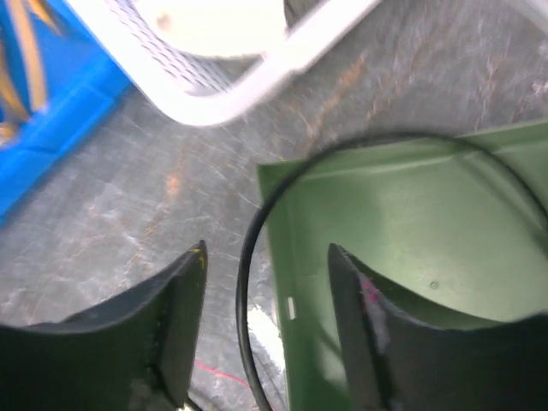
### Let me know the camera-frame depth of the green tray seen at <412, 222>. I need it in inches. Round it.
Looks like 9 inches.

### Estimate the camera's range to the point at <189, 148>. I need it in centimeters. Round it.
I'd say 28 centimeters.

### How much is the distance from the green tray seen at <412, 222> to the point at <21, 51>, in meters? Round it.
Approximately 0.38 meters.

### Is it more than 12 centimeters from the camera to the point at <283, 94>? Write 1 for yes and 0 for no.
1

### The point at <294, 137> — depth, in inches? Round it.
Roughly 10 inches.

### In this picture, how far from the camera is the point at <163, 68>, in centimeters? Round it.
18 centimeters from the camera.

